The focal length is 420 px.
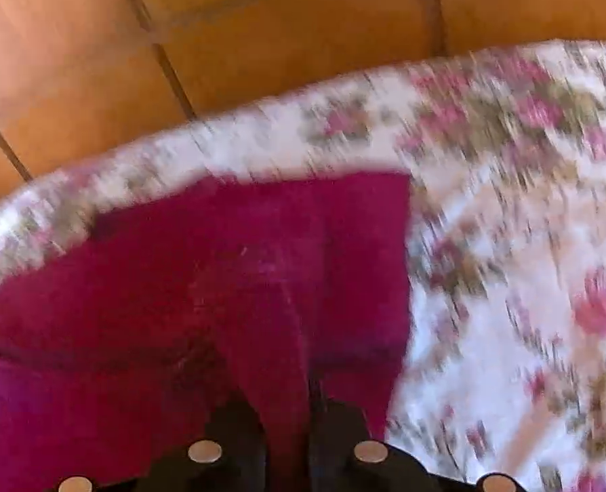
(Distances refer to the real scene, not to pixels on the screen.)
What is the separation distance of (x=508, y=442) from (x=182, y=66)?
602 mm

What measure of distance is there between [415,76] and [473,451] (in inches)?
16.40

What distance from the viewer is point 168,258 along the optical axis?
1.082 feet

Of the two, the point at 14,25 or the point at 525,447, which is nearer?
the point at 525,447

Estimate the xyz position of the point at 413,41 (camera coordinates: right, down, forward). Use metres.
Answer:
(0.158, -0.290, 0.526)

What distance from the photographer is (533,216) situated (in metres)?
0.277

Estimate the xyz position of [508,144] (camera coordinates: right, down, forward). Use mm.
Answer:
(191, -96, 346)

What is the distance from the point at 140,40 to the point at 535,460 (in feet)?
2.142

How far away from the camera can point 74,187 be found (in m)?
0.536

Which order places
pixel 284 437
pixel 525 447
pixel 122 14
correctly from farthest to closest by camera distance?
pixel 122 14 → pixel 525 447 → pixel 284 437

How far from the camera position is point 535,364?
200mm

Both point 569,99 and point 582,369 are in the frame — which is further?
point 569,99

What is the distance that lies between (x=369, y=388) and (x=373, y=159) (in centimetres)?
22.4

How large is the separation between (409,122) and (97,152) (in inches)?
21.34

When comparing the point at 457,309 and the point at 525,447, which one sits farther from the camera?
the point at 457,309

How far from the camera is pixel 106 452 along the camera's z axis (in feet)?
0.689

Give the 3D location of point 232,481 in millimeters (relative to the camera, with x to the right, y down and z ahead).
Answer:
(-13, 45, 70)

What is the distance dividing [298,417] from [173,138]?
501 millimetres

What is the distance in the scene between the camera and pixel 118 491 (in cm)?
6.7

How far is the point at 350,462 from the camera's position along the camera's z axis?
0.073 metres

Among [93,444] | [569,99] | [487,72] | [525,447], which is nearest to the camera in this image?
[525,447]

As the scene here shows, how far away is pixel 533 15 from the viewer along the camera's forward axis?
47.0 cm

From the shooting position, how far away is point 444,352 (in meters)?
0.224
